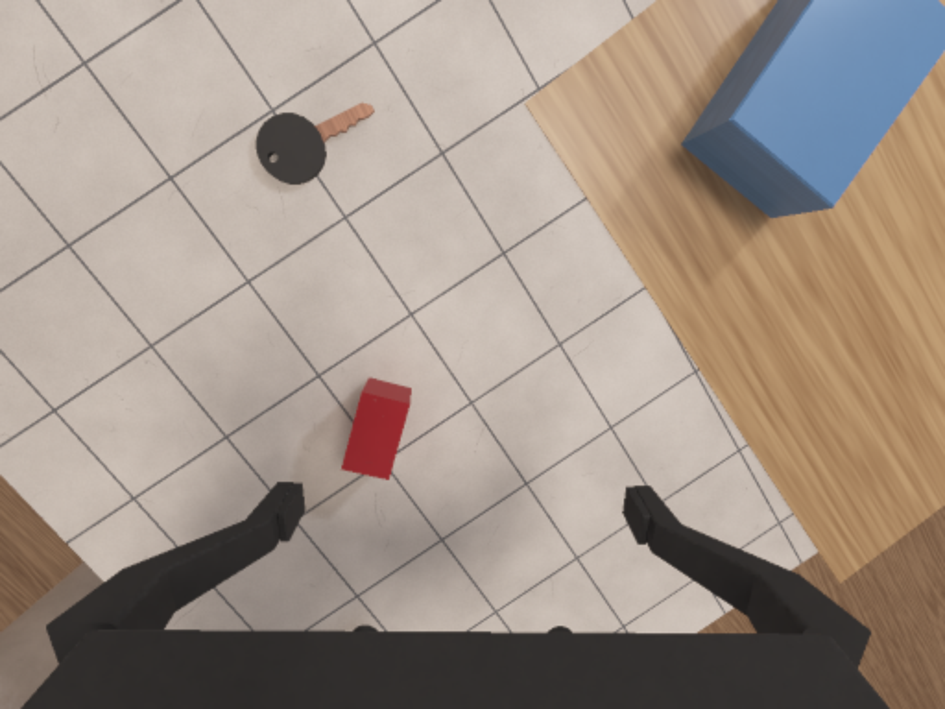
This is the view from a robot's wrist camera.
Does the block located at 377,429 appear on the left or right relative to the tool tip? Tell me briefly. Left, as far as I can tell.
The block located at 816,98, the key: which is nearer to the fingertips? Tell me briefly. the key
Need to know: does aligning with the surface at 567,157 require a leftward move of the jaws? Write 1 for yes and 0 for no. 0
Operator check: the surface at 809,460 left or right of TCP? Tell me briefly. right
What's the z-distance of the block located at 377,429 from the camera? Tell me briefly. 0.187 m.
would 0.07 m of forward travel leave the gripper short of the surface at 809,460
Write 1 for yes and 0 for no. 1
